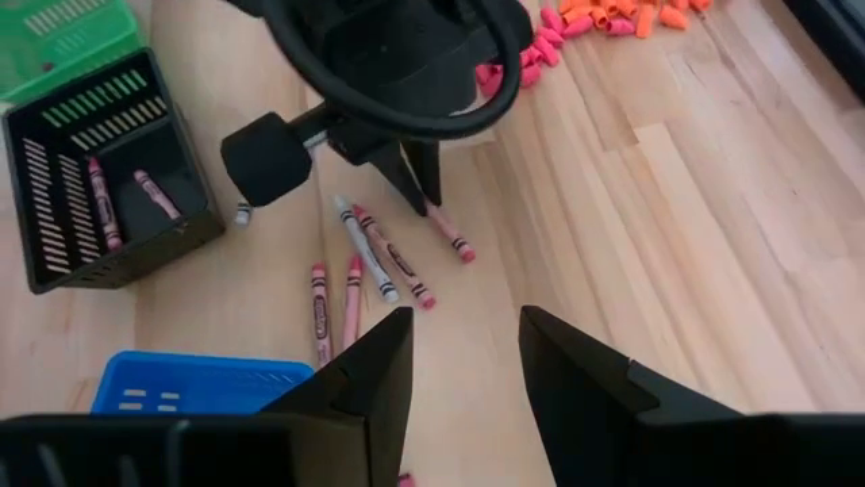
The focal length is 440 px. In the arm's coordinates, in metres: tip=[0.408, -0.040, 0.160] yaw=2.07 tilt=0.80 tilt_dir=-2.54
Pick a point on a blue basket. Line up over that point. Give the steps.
Blue basket: at (154, 383)
Going straight down, the gripper lands at: (475, 396)
Offset right in the image ≈ -0.178 m
Offset up in the image ≈ 0.004 m
Image right, in the arm's axes = (cos(yaw), sin(yaw)) = (cos(2.07), sin(2.07)) = (-0.479, 0.878)
Image up, in the arm's axes = (-sin(yaw), cos(yaw)) = (-0.878, -0.479)
Move = offset right · image right + offset up · image up = -0.178 · (-0.479, 0.878) + 0.004 · (-0.878, -0.479) = (0.082, -0.158) m
Target = tip + move = (0.408, -0.040) + (0.082, -0.158) = (0.490, -0.198) m
Distance to move = √(0.082² + (-0.158)²) = 0.178 m
Lined up to begin with (within 0.02 m)? 0.178 ≥ 0.02, so no
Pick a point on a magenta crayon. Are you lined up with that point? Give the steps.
Magenta crayon: at (371, 227)
Going straight down, the gripper lands at: (475, 396)
Offset right in the image ≈ -0.067 m
Offset up in the image ≈ 0.109 m
Image right, in the arm's axes = (cos(yaw), sin(yaw)) = (cos(2.07), sin(2.07)) = (-0.479, 0.878)
Image up, in the arm's axes = (-sin(yaw), cos(yaw)) = (-0.878, -0.479)
Move = offset right · image right + offset up · image up = -0.067 · (-0.479, 0.878) + 0.109 · (-0.878, -0.479) = (-0.064, -0.111) m
Target = tip + move = (0.408, -0.040) + (-0.064, -0.111) = (0.344, -0.151) m
Distance to move = √((-0.064)² + (-0.111)²) = 0.128 m
Lined up (within 0.02 m)? 0.128 ≥ 0.02, so no
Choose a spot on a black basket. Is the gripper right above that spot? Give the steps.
Black basket: at (110, 119)
Going straight down, the gripper lands at: (475, 396)
Offset right in the image ≈ -0.274 m
Offset up in the image ≈ 0.202 m
Image right, in the arm's axes = (cos(yaw), sin(yaw)) = (cos(2.07), sin(2.07)) = (-0.479, 0.878)
Image up, in the arm's axes = (-sin(yaw), cos(yaw)) = (-0.878, -0.479)
Move = offset right · image right + offset up · image up = -0.274 · (-0.479, 0.878) + 0.202 · (-0.878, -0.479) = (-0.046, -0.337) m
Target = tip + move = (0.408, -0.040) + (-0.046, -0.337) = (0.362, -0.377) m
Distance to move = √((-0.046)² + (-0.337)²) = 0.340 m
Lined up (within 0.02 m)? 0.340 ≥ 0.02, so no
